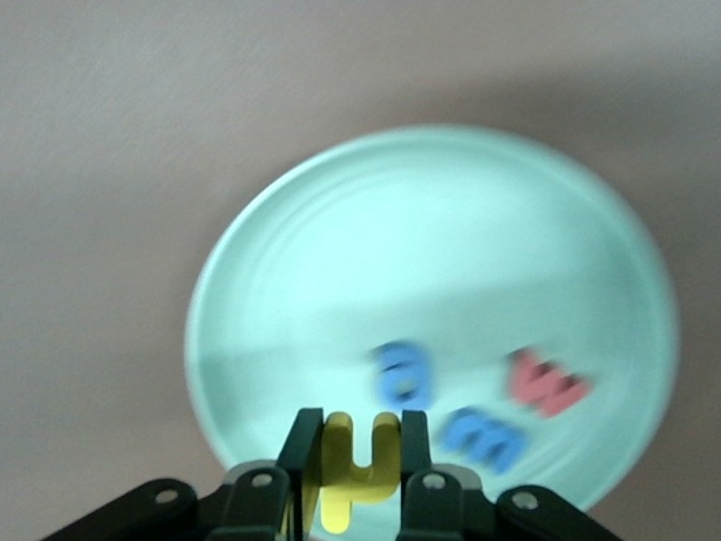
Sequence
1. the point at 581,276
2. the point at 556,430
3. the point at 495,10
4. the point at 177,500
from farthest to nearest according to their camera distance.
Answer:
the point at 556,430
the point at 581,276
the point at 495,10
the point at 177,500

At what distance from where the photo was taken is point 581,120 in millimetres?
211

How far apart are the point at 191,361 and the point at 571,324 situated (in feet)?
0.55

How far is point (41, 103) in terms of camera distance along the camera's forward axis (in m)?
0.23

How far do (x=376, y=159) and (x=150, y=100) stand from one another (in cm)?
9.8

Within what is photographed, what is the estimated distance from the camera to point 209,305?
22.6cm

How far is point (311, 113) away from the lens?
22.0 cm

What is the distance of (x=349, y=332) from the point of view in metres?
0.24

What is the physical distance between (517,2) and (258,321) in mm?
172

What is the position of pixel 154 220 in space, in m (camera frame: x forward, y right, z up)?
(0.240, -0.090, 0.022)

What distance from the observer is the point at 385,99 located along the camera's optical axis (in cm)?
21.6

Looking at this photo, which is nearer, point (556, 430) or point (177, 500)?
point (177, 500)

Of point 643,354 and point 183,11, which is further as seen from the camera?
point 643,354

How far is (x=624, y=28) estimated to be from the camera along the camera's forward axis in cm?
19.9

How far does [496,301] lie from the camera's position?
0.771 ft

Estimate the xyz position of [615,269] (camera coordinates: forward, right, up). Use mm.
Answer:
(226, 112, 0)

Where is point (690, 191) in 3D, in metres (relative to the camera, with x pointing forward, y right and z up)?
(0.216, 0.141, 0.034)

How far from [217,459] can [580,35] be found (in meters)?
0.26

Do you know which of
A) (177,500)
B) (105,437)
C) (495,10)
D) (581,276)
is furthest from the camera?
(105,437)

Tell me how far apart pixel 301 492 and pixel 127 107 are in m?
0.17

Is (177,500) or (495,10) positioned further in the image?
(495,10)

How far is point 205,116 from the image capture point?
22.4 centimetres

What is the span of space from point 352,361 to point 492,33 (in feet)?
0.50
